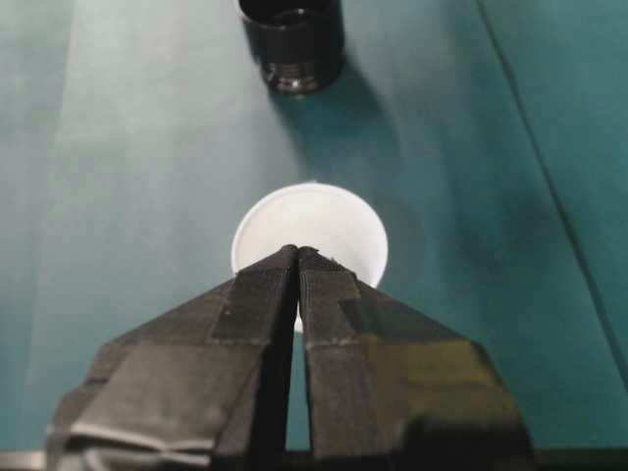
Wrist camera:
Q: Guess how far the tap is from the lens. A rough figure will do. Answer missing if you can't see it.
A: missing
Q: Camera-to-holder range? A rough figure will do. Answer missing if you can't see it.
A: I'd say 396 mm.
